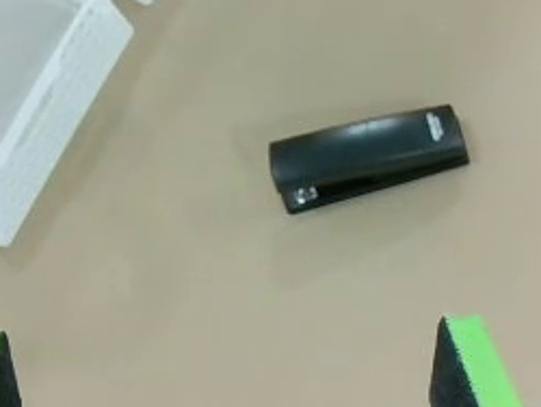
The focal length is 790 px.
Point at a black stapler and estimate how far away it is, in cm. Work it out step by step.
Pixel: (338, 163)
Edge pixels: (275, 180), (459, 130)
Span in the image = √((459 - 275)² + (180 - 130)²) = 191 px
True span ≈ 11.2 cm
Distance from the camera = focal length · true span / span in the image = 790 · 11.2 / 191 = 46.3 cm
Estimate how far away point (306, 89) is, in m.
0.524
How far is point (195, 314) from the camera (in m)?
0.502
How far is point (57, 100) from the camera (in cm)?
54.5
